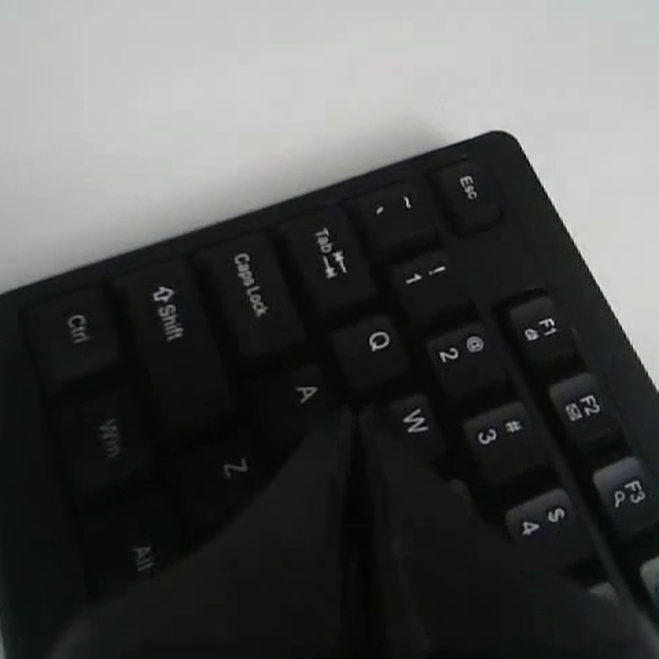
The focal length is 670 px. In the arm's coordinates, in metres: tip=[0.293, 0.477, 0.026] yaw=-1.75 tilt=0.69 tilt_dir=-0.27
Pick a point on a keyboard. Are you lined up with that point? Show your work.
Keyboard: at (147, 380)
Spot straight below the gripper: (336, 500)
Error right in the image: about -0.042 m
Error up in the image: about 0.023 m
Image right, in the arm's axes = (cos(yaw), sin(yaw)) = (cos(-1.75), sin(-1.75)) = (-0.178, -0.984)
Image up, in the arm's axes = (-sin(yaw), cos(yaw)) = (0.984, -0.178)
Move = error right * image right + error up * image up = -0.042 * (-0.178, -0.984) + 0.023 * (0.984, -0.178) = (0.030, 0.037) m
Goal = tip + move = (0.293, 0.477) + (0.030, 0.037) = (0.323, 0.514) m
Length of the move = sqrt(0.030^2 + 0.037^2) = 0.048 m
Lined up (within 0.02 m)? 0.048 >= 0.02, so no
